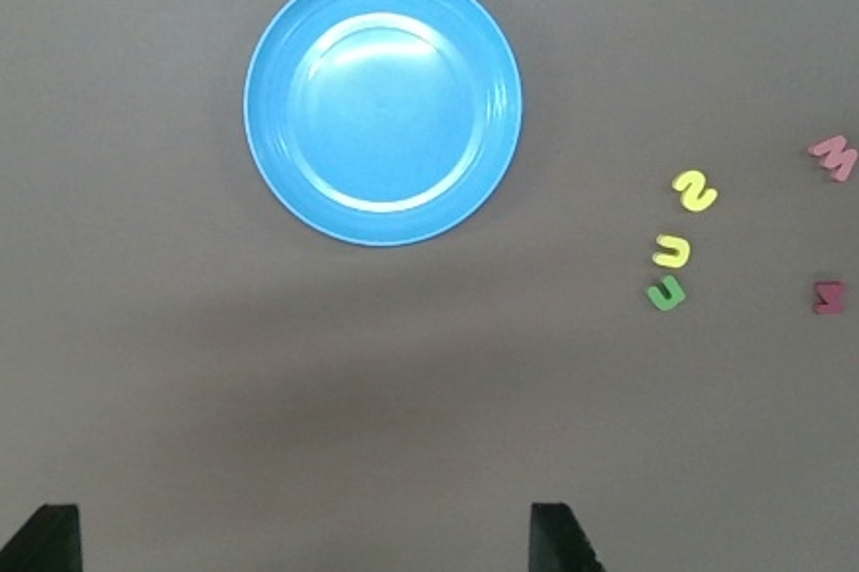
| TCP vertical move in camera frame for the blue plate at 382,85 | Up. |
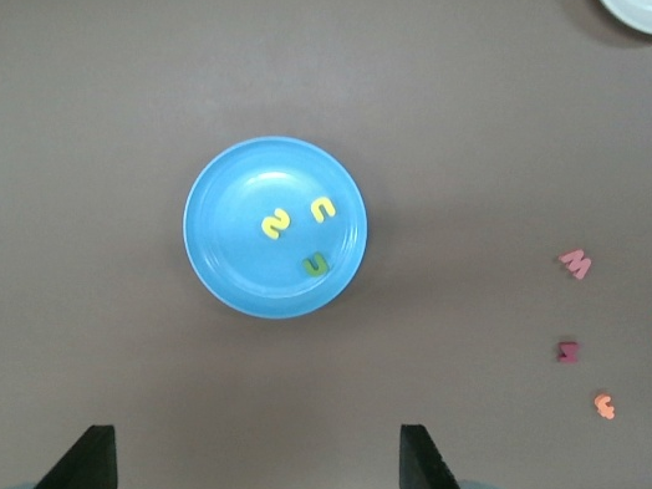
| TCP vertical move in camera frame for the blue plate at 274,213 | Up. |
